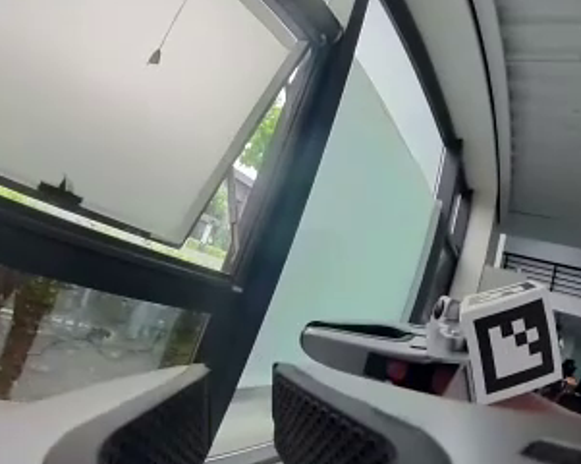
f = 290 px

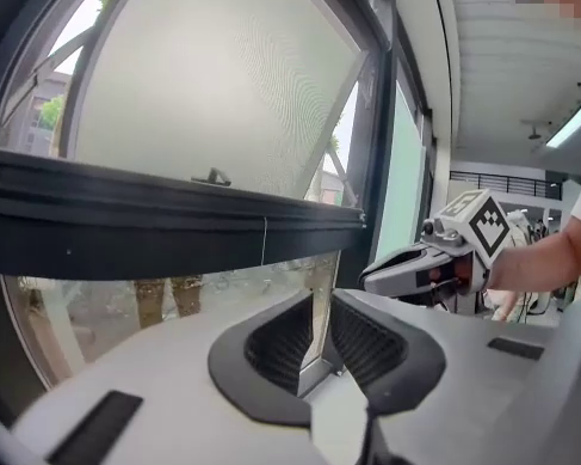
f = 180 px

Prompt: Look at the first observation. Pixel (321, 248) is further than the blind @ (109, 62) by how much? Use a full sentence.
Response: The depth of pixel (321, 248) exceeds that of the blind @ (109, 62) by 52.1 centimetres.

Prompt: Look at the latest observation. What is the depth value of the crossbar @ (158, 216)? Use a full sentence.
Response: The distance between the lens and the crossbar @ (158, 216) is 19.5 centimetres.

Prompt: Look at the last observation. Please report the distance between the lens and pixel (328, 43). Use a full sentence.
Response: The z-distance from the camera to pixel (328, 43) is 45.0 centimetres.

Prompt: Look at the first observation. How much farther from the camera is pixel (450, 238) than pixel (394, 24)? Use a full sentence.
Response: Along the optical axis, pixel (450, 238) is offset behind pixel (394, 24) by 121.5 centimetres.

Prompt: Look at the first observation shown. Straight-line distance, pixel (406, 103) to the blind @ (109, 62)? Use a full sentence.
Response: The blind @ (109, 62) lies at a distance from pixel (406, 103) of about 150.2 centimetres.

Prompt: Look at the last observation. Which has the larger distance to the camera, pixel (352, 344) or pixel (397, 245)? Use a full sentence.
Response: Between pixel (352, 344) and pixel (397, 245), the greater distance from the camera belongs to pixel (397, 245).

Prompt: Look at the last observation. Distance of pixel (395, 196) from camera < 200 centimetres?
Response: yes

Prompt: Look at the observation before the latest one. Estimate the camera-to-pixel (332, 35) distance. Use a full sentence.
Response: The distance from the camera to pixel (332, 35) is 78.0 centimetres.

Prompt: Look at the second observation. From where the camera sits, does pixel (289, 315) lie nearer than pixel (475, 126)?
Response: yes

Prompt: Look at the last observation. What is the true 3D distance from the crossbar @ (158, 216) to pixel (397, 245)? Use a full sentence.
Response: Measured point to point, the crossbar @ (158, 216) and pixel (397, 245) are 162.5 centimetres apart.

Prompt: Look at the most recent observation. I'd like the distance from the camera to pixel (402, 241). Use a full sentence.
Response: In camera coordinates, pixel (402, 241) has a depth of 152.3 centimetres.

